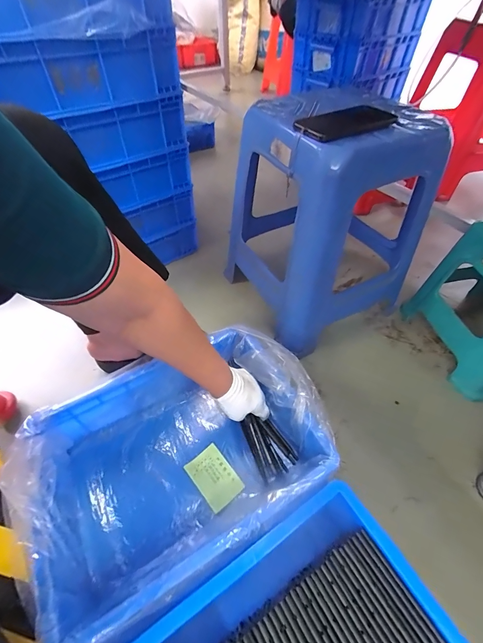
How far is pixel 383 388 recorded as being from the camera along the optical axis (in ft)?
2.117

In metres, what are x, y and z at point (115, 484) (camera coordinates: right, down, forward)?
(-0.213, 0.276, 0.533)

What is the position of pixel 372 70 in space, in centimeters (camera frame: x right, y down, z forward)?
(44.8, -86.2, 100.1)

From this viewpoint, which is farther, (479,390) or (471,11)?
(471,11)

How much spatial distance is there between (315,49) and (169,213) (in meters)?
0.858

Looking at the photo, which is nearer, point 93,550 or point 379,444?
point 93,550

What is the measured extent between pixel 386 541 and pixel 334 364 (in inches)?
13.53

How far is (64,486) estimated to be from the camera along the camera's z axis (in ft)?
1.685

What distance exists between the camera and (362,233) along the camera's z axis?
785 mm

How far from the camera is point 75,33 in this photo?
486 mm

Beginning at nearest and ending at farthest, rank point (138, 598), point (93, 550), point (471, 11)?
point (138, 598) → point (93, 550) → point (471, 11)

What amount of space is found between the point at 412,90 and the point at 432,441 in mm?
1416

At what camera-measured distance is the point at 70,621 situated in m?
0.380

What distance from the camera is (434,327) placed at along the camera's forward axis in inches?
27.25

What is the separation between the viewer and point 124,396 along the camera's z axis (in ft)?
1.821

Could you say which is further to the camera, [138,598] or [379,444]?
[379,444]

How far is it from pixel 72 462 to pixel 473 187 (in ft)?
4.611

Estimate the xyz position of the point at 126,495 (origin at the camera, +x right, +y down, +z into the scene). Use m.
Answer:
(-0.192, 0.288, 0.525)

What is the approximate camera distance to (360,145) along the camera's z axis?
16.49 inches

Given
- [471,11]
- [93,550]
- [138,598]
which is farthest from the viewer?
[471,11]

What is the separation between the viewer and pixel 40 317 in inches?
32.51

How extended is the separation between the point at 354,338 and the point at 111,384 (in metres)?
0.539

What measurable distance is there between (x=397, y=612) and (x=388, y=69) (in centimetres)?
144.3
